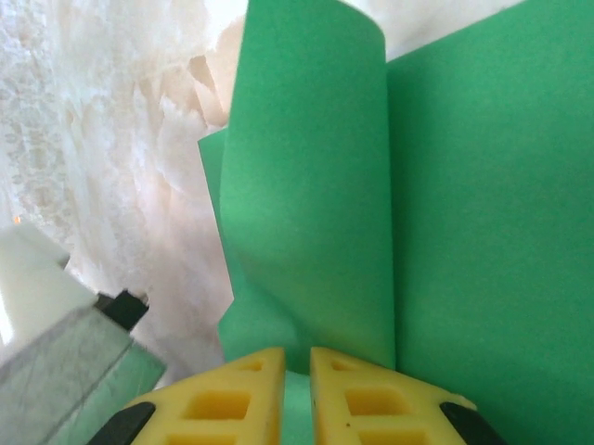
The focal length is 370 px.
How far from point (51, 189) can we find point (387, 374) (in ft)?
0.860

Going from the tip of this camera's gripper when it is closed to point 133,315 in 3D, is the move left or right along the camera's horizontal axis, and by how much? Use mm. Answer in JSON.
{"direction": "left", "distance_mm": 39}

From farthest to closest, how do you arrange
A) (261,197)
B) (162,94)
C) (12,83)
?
(12,83), (162,94), (261,197)

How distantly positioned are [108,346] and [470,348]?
6.8 centimetres

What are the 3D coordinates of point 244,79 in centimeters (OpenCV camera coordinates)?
(-1.0, -2.7, 6.6)

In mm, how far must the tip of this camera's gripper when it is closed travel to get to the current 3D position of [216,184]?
57

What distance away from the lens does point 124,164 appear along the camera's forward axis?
155mm

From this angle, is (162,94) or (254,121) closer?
(254,121)

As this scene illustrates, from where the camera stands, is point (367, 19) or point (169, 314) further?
point (169, 314)

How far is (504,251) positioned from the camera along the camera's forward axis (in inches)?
2.30

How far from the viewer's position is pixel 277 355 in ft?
0.273

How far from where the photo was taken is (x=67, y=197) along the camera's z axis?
0.225m

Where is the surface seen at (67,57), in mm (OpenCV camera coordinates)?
(-117, -86, 183)

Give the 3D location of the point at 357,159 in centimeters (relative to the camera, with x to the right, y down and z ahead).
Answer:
(1.1, -1.2, 6.7)

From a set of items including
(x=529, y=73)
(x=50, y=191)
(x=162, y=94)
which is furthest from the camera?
(x=50, y=191)

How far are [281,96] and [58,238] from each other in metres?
0.256

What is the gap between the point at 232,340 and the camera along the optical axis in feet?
0.359

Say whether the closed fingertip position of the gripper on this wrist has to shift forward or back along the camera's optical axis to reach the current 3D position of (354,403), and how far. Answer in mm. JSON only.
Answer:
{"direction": "back", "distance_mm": 23}

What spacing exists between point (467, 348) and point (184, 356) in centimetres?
11.7

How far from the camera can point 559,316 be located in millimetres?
55

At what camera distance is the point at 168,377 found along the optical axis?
164 mm

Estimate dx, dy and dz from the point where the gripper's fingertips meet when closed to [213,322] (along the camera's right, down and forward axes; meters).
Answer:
(-0.030, -0.002, 0.034)

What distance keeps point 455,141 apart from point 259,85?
0.036 m

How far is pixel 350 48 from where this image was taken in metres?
0.062

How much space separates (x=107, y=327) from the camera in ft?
0.240

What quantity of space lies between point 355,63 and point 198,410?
69 mm
